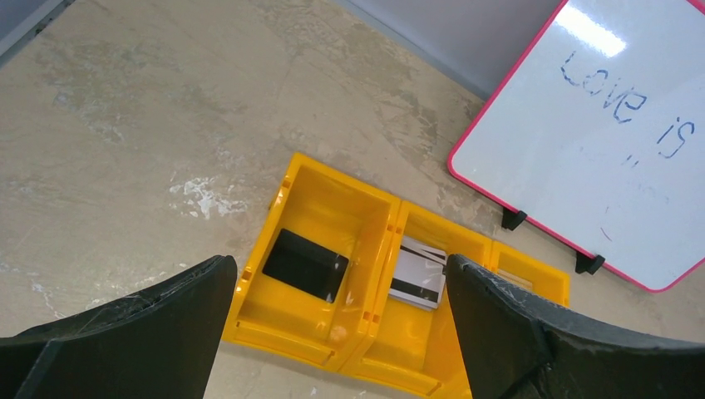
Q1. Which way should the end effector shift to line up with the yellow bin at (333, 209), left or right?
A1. left

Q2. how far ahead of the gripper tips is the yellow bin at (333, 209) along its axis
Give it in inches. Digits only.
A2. 7.5

